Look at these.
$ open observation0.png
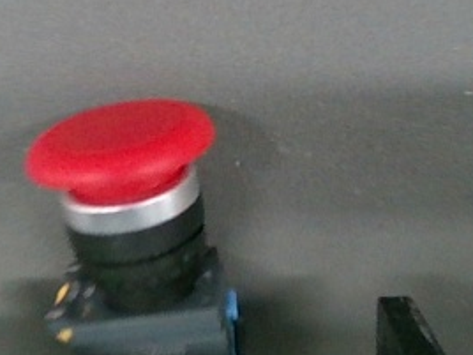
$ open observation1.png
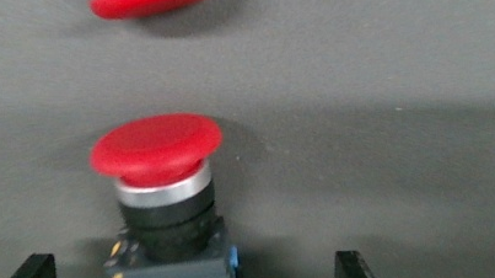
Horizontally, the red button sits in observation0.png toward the left.
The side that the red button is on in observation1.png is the left.
